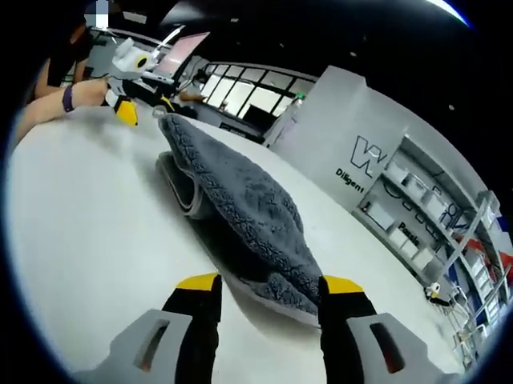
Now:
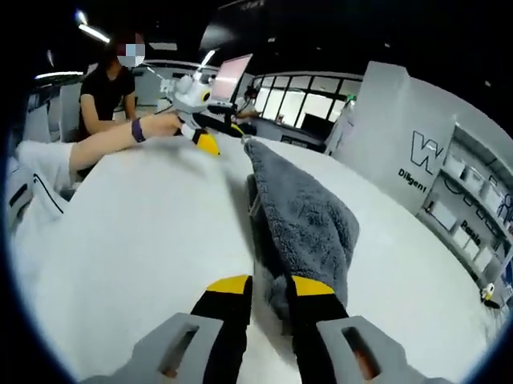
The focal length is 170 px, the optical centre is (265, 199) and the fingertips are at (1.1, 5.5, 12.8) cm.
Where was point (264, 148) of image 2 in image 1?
[190, 127]
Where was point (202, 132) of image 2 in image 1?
[124, 99]
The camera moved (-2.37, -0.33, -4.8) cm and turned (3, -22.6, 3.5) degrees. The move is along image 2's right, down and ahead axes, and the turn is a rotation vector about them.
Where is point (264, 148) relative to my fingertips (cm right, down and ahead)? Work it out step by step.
Same point in image 1: (190, 127)
Lens distortion: too large to triangulate
Estimated depth ≈ 25.7 cm
Right of the camera ≈ -0.3 cm
Down from the camera ≈ -8.1 cm
From the fingertips = (right, down, depth) - fingertips = (-0.3, -8.1, 25.7) - (1.1, 5.5, 12.8) = (-1.4, -13.6, 12.9) cm
Between the fingers? no
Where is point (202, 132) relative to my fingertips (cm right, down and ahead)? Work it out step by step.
Same point in image 1: (124, 99)
Lens distortion: too large to triangulate
Estimated depth ≈ 27.2 cm
Right of the camera ≈ -11.4 cm
Down from the camera ≈ -12.1 cm
From the fingertips = (right, down, depth) - fingertips = (-11.4, -12.1, 27.2) - (1.1, 5.5, 12.8) = (-12.5, -17.6, 14.4) cm
Between the fingers? no
